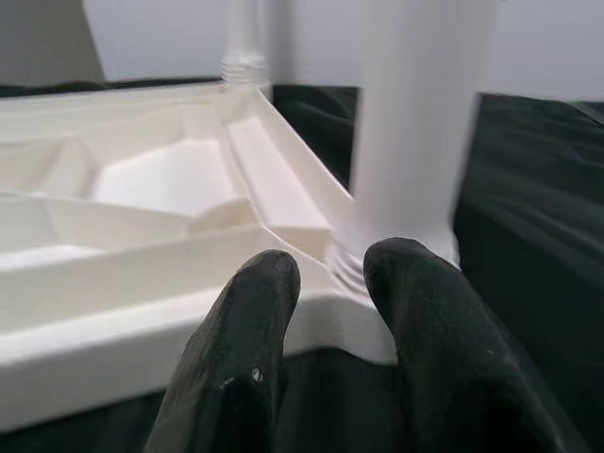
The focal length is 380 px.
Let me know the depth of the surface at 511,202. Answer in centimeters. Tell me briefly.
The depth of the surface at 511,202 is 26.7 centimetres.
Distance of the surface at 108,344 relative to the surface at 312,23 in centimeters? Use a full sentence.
Measured in 3D, the distance from the surface at 312,23 to the surface at 108,344 is 42.8 centimetres.
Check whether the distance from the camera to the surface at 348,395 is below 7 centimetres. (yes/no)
no
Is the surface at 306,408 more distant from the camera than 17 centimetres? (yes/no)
no
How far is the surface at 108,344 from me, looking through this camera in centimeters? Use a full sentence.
The z-distance from the camera to the surface at 108,344 is 13.3 centimetres.
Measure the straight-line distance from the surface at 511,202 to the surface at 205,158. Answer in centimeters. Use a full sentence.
The distance of the surface at 511,202 from the surface at 205,158 is about 24.3 centimetres.
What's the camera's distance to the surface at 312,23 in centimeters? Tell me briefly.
The surface at 312,23 is at a depth of 44.9 centimetres.
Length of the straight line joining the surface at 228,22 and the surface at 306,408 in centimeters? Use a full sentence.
The direct distance between the surface at 228,22 and the surface at 306,408 works out to 41.5 centimetres.
